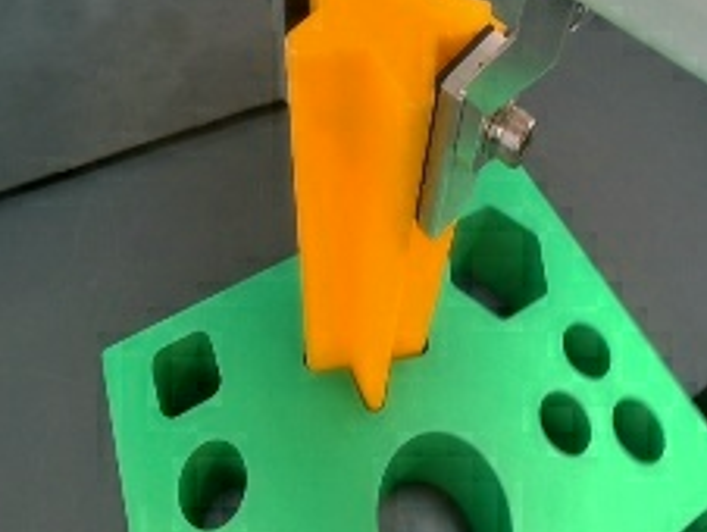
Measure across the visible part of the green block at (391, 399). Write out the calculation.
True span ~ 24.8 cm
Opposite edges: (111, 399), (686, 399)
Span in pixels = 686 - 111 = 575 px
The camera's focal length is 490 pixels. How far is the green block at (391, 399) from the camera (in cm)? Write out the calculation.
Depth = focal length * true span / span in pixels = 490 * 24.8 / 575 = 21.1 cm
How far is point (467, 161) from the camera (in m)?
0.12
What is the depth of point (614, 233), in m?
0.32
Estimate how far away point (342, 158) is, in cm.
13.7
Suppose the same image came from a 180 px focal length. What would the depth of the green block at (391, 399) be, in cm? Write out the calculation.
Depth = focal length * true span / span in pixels = 180 * 24.8 / 575 = 7.8 cm
